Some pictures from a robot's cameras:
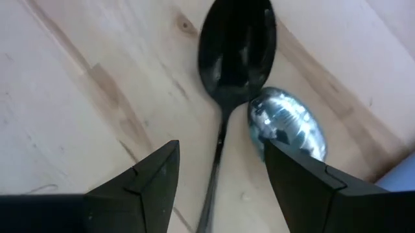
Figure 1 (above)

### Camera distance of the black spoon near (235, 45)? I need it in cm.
Approximately 12.5 cm

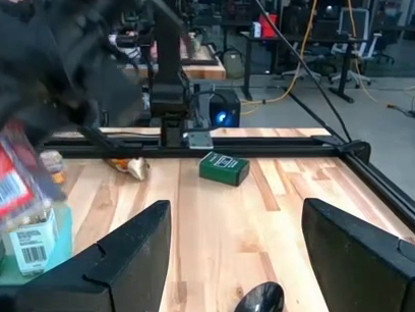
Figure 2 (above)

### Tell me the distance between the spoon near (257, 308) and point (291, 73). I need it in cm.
Approximately 490.5 cm

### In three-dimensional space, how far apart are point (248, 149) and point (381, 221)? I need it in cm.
Approximately 31.0 cm

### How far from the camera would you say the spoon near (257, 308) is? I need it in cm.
Approximately 34.1 cm

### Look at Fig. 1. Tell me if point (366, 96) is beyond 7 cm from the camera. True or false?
True

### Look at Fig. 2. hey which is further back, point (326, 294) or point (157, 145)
Point (157, 145)

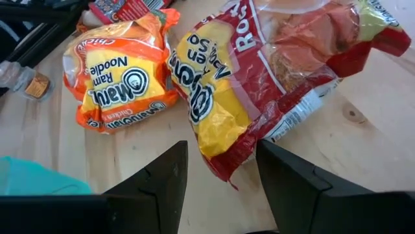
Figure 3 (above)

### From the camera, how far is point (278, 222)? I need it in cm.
Approximately 8.4 cm

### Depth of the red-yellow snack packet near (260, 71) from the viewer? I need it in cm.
Approximately 9.8 cm

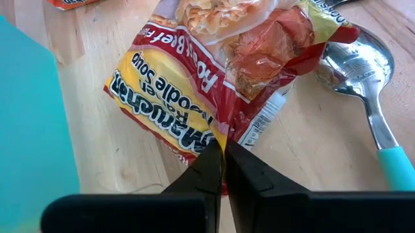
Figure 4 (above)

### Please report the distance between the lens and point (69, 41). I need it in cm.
Approximately 22.1 cm

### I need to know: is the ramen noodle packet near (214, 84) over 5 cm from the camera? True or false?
True

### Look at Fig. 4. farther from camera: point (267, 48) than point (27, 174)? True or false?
False

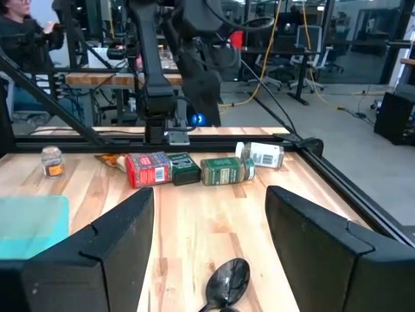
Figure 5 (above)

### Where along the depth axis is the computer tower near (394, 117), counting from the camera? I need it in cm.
Approximately 299.6 cm

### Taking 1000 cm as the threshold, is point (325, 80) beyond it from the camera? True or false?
False

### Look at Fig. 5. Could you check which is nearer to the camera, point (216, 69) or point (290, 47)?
Point (216, 69)

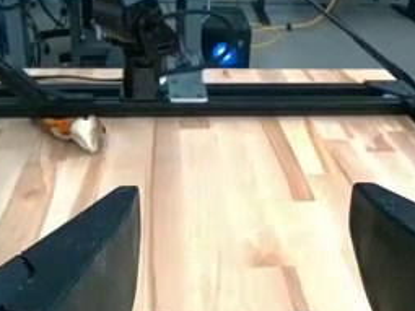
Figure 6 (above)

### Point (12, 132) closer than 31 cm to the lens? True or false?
False

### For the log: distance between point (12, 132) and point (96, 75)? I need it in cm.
Approximately 20.0 cm

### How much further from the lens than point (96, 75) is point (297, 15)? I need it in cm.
Approximately 353.7 cm

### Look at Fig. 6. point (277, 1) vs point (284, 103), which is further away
Point (277, 1)

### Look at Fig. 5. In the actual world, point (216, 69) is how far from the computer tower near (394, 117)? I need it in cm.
Approximately 315.8 cm

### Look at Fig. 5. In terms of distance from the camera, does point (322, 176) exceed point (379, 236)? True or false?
True

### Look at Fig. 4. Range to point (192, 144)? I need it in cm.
Approximately 11.8 cm

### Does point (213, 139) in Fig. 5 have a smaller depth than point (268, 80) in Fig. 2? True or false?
True

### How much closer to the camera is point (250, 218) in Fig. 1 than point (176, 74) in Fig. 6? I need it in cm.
62.6 cm

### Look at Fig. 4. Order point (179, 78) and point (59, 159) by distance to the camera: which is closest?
Point (179, 78)

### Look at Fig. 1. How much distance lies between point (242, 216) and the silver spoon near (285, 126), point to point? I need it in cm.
Approximately 7.3 cm

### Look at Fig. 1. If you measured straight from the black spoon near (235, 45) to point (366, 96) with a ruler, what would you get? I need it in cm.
Approximately 9.4 cm

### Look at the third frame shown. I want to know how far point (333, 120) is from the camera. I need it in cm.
Approximately 12.5 cm

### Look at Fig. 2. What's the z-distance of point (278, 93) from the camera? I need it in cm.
Approximately 445.5 cm

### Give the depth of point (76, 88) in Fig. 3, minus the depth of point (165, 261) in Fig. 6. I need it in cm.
-25.9 cm

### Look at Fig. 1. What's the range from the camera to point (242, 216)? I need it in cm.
Approximately 15.1 cm

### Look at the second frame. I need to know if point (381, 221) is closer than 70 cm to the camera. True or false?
True

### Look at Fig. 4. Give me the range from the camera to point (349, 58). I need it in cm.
Approximately 12.2 cm

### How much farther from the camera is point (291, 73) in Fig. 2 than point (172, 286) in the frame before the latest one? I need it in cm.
454.7 cm

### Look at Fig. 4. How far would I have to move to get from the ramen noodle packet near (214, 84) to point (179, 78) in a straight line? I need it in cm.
Approximately 2.5 cm

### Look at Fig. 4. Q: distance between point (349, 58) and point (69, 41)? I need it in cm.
Approximately 25.4 cm

